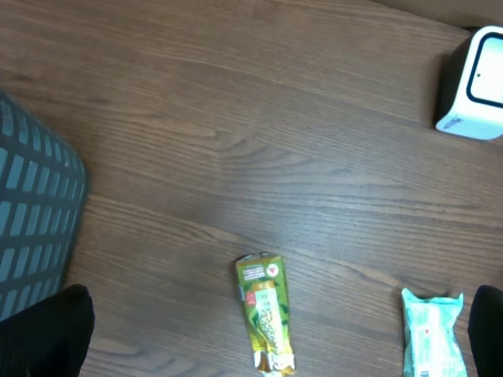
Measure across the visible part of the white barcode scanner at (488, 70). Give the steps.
True size ≈ 13.7 cm
Edges: (470, 137), (501, 28)
Size in the image = √((501 − 470)² + (137 − 28)²) = 113 px
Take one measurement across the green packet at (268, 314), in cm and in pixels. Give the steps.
True size ≈ 4.9 cm
Edges: (246, 319), (288, 311)
Size in the image = √((288 − 246)² + (319 − 311)²) = 43 px
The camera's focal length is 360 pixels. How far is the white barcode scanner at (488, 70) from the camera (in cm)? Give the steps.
Depth = focal length × true size ÷ size in the image = 360 × 13.7 ÷ 113 = 43.6 cm
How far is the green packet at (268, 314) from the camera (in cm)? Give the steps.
Depth = focal length × true size ÷ size in the image = 360 × 4.9 ÷ 43 = 41.0 cm
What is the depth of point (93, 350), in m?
0.43
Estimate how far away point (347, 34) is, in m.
0.51
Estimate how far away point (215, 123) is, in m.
0.48
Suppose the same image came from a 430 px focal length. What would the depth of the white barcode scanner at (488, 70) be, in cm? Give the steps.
Depth = focal length × true size ÷ size in the image = 430 × 13.7 ÷ 113 = 52.1 cm
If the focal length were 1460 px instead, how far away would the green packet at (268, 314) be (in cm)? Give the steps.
Depth = focal length × true size ÷ size in the image = 1460 × 4.9 ÷ 43 = 166.4 cm
